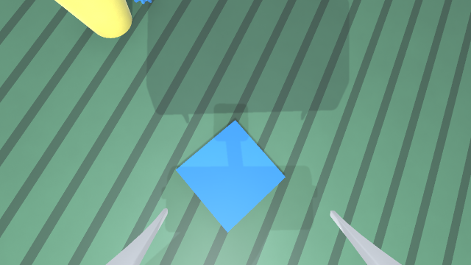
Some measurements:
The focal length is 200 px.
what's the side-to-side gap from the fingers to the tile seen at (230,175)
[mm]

left by 14 mm

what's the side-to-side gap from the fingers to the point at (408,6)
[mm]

right by 241 mm

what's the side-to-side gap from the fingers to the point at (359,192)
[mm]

right by 139 mm

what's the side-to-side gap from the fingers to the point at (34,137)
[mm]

left by 232 mm

